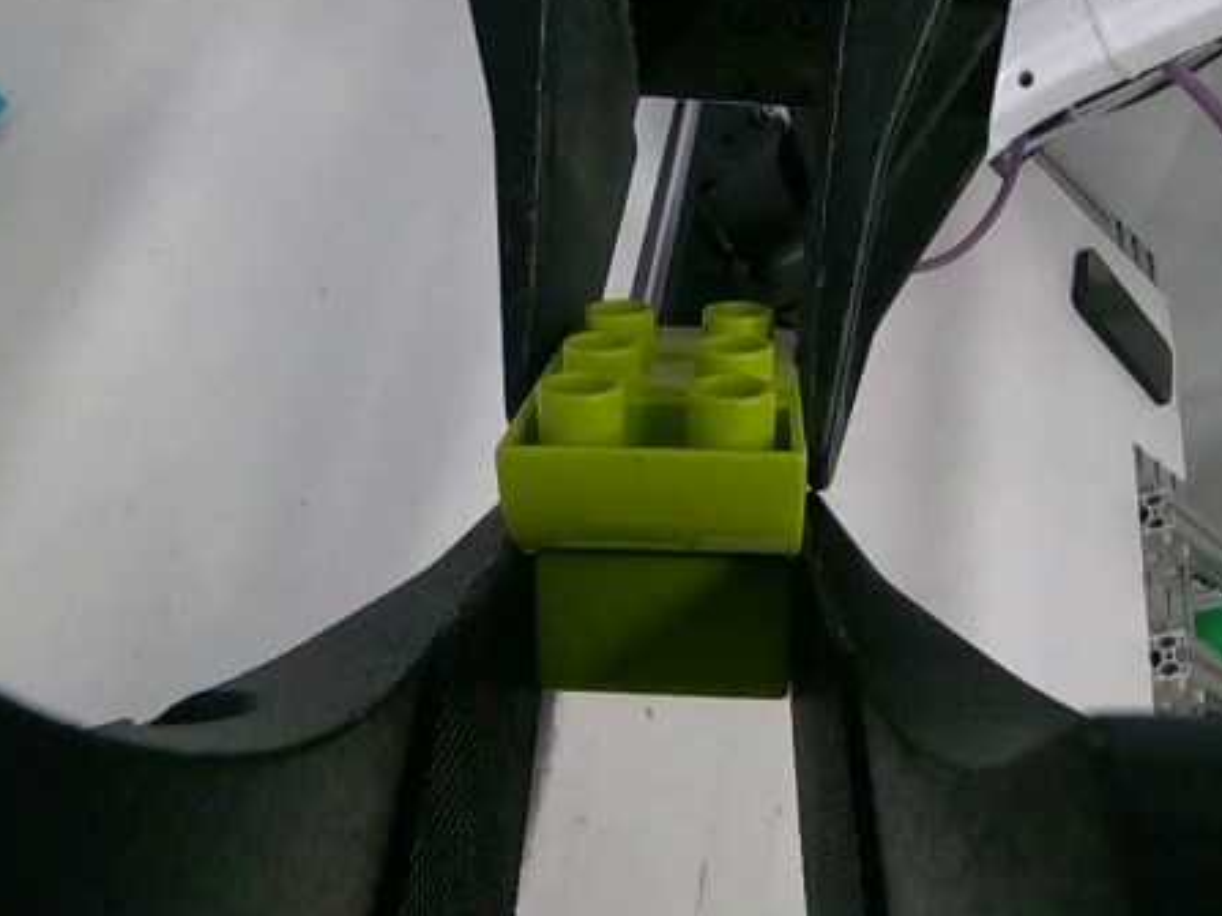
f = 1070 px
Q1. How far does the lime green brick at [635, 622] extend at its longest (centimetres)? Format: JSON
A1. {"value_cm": 2.8}

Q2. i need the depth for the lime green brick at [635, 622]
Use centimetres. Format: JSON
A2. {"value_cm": 12.0}

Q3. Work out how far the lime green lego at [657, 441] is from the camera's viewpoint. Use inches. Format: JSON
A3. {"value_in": 4.7}

